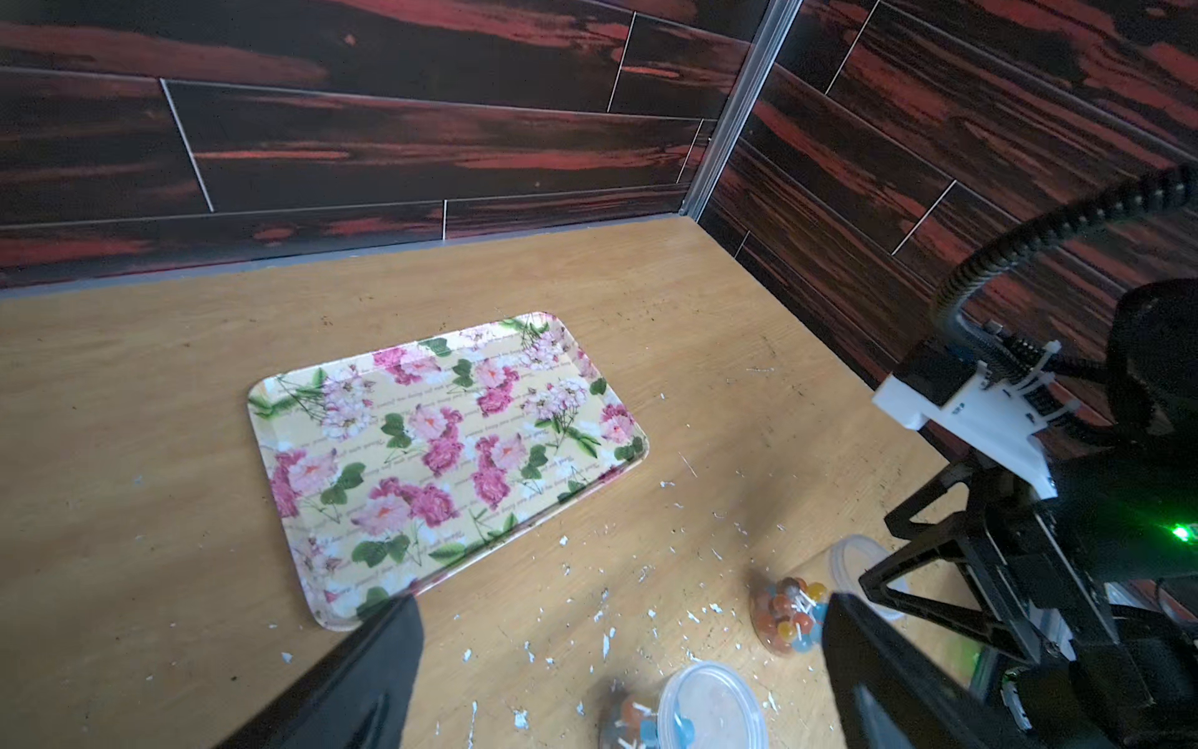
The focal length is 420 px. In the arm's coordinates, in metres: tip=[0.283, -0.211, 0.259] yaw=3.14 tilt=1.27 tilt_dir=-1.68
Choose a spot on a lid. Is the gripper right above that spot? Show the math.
Lid: at (709, 713)
Going straight down, the gripper lands: below the picture
Offset right in the picture ≈ 0.098 m
Offset up in the picture ≈ 0.006 m
Picture right, in the arm's axes = (cos(yaw), sin(yaw)) = (cos(3.14), sin(3.14)) = (-1.000, 0.002)
Picture up, in the arm's axes = (-sin(yaw), cos(yaw)) = (-0.002, -1.000)
Move = offset right × picture right + offset up × picture up = 0.098 × (-1.000, 0.002) + 0.006 × (-0.002, -1.000) = (-0.098, -0.006) m
Target = tip + move = (0.283, -0.211) + (-0.098, -0.006) = (0.185, -0.217) m
Distance to move = √((-0.098)² + (-0.006)²) = 0.098 m
Lined up (within 0.02 m)? 0.098 ≥ 0.02, so no
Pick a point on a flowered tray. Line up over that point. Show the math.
Flowered tray: at (430, 445)
Going straight down, the gripper lands: below the picture
Offset right in the picture ≈ -0.088 m
Offset up in the picture ≈ 0.187 m
Picture right, in the arm's axes = (cos(yaw), sin(yaw)) = (cos(3.14), sin(3.14)) = (-1.000, 0.002)
Picture up, in the arm's axes = (-sin(yaw), cos(yaw)) = (-0.002, -1.000)
Move = offset right × picture right + offset up × picture up = -0.088 × (-1.000, 0.002) + 0.187 × (-0.002, -1.000) = (0.088, -0.187) m
Target = tip + move = (0.283, -0.211) + (0.088, -0.187) = (0.371, -0.398) m
Distance to move = √(0.088² + (-0.187)²) = 0.207 m
Lined up already (within 0.02 m)? 0.207 ≥ 0.02, so no
